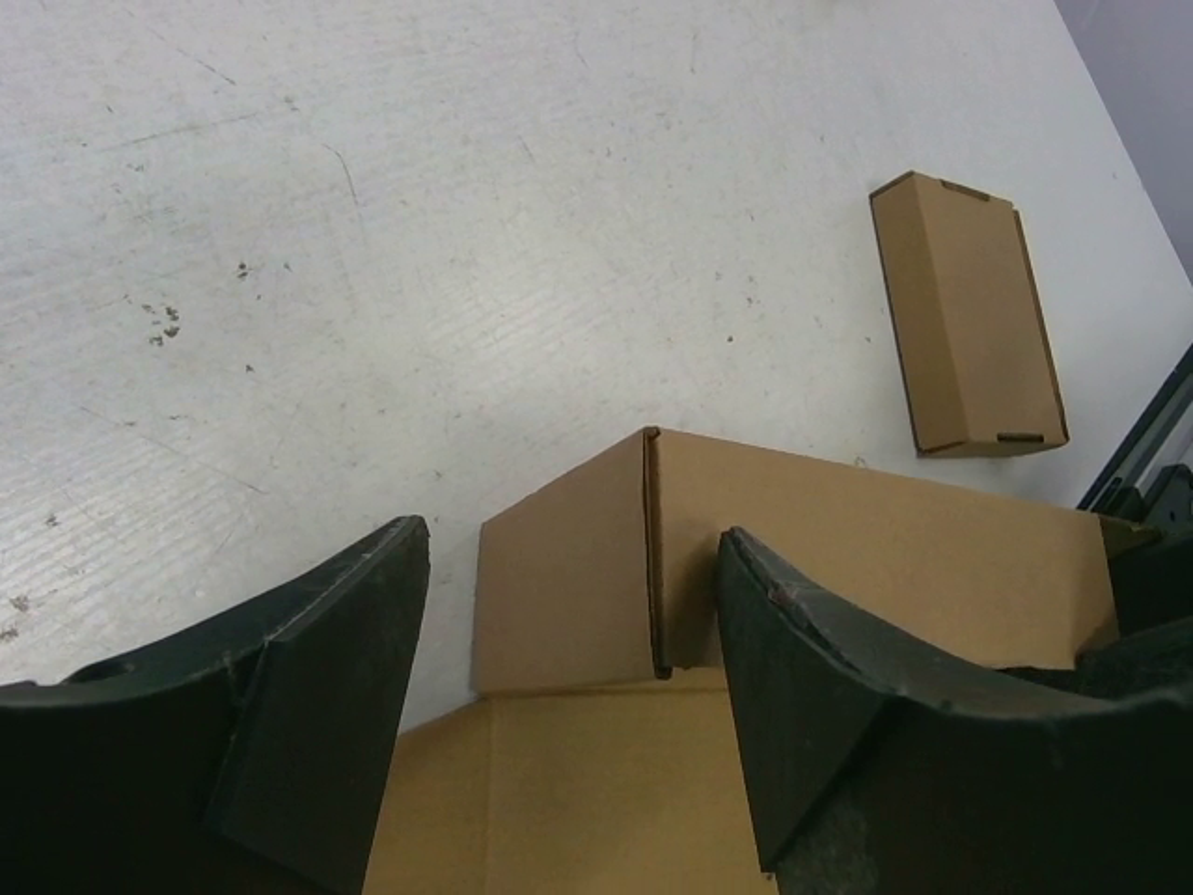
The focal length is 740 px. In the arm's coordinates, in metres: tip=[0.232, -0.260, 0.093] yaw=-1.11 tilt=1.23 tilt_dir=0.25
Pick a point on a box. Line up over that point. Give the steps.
Box: pixel (979, 373)
Where the gripper would land: (440, 578)
Error right in the image ~ 0.237 m
Error up in the image ~ 0.107 m
Image right, in the arm's axes = (cos(yaw), sin(yaw)) = (cos(-1.11), sin(-1.11)) = (0.445, -0.896)
Image up, in the arm's axes = (-sin(yaw), cos(yaw)) = (0.896, 0.445)
Move = error right * image right + error up * image up = 0.237 * (0.445, -0.896) + 0.107 * (0.896, 0.445) = (0.201, -0.165) m
New position = tip + move = (0.232, -0.260) + (0.201, -0.165) = (0.433, -0.425) m
Length of the move = sqrt(0.201**2 + (-0.165)**2) = 0.260 m
Already lined up (within 0.02 m)? 0.260 >= 0.02, so no
